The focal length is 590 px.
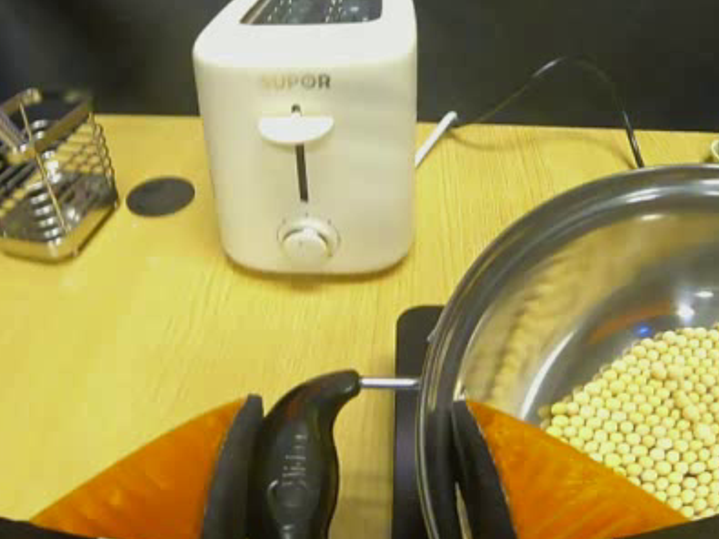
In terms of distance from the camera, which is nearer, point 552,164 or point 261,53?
point 261,53

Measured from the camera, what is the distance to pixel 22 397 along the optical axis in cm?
26.9

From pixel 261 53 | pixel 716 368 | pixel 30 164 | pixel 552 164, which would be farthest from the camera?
pixel 552 164

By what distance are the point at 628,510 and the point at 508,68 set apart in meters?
0.555

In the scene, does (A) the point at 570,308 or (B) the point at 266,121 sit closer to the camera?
(A) the point at 570,308

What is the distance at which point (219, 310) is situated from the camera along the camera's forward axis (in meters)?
0.335

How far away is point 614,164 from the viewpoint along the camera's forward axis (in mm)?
483

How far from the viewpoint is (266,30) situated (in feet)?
0.918

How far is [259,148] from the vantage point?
0.291 m

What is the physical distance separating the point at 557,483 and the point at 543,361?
0.119 m

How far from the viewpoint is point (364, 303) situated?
344mm

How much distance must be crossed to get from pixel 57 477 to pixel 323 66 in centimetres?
26.1

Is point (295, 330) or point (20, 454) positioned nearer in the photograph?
point (20, 454)

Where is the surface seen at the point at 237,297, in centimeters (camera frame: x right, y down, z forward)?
(-7.3, 2.1, 34.5)

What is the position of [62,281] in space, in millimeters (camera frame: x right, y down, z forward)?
(-192, 16, 345)

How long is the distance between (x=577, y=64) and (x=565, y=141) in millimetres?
111

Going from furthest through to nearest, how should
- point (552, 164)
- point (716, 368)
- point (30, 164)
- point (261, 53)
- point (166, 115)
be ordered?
point (166, 115), point (552, 164), point (30, 164), point (261, 53), point (716, 368)

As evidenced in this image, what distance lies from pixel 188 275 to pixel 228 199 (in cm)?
7.1

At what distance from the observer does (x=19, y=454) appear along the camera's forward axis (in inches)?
9.50

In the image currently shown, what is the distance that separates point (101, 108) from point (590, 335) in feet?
1.895

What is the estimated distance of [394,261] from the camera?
364 mm

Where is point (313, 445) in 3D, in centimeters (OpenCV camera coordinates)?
(-1.1, 5.0, 14.0)

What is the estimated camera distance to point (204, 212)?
1.362ft
